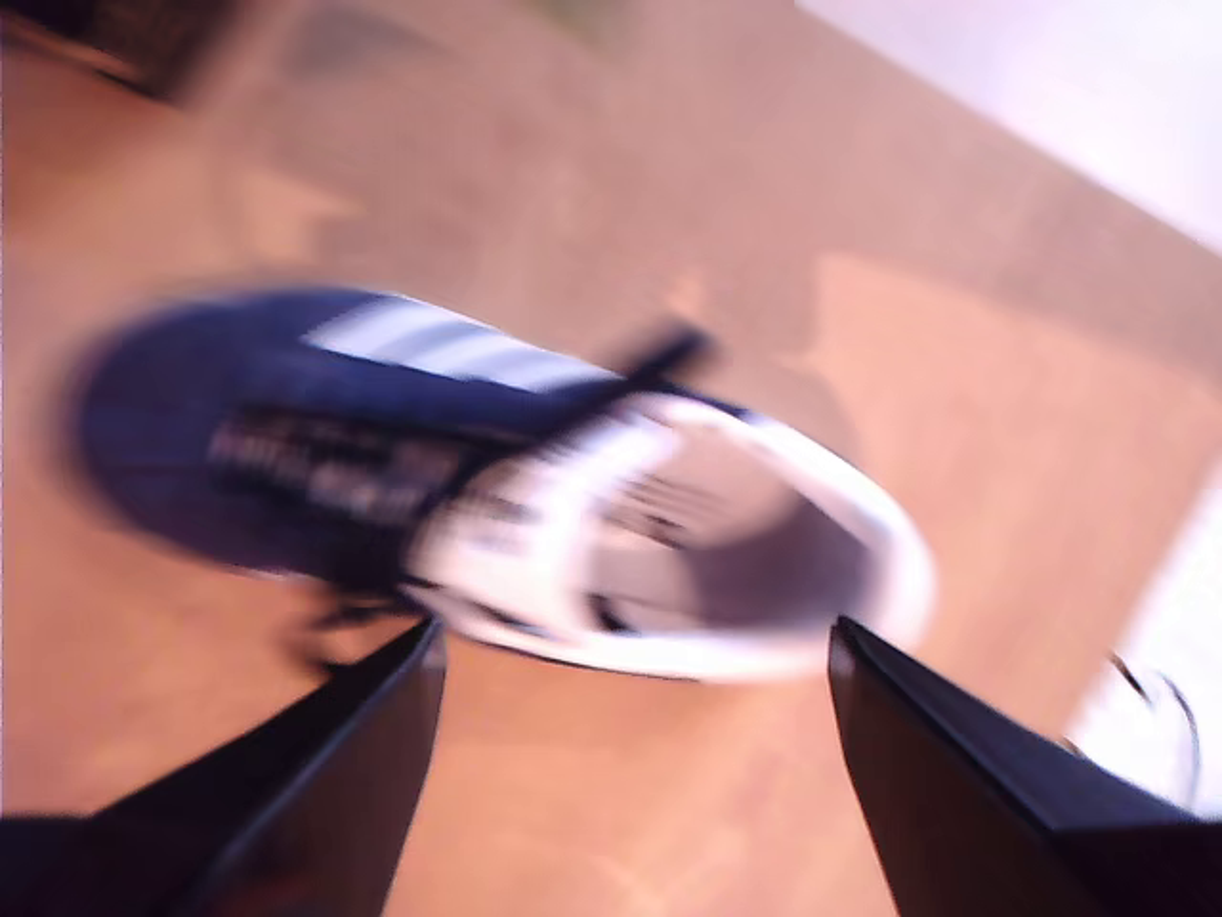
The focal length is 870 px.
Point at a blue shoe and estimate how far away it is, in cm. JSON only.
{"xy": [363, 440], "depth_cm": 23.8}
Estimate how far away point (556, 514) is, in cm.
21.5
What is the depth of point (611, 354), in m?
0.313
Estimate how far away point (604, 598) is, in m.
0.276
